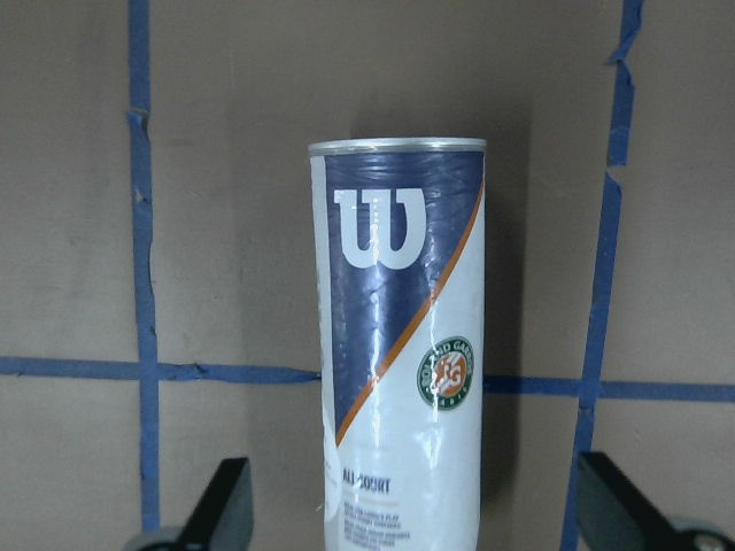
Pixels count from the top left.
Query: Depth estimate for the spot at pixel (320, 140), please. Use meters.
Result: 0.264 m or so.
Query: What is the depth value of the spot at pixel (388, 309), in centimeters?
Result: Maybe 20.6 cm.
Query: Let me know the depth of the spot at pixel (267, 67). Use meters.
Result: Around 0.258 m.
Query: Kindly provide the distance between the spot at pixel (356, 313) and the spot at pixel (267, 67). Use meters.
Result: Close to 0.134 m.
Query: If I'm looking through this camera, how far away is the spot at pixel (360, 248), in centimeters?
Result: Depth: 20.5 cm.
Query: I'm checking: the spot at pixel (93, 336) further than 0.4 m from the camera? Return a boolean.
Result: False
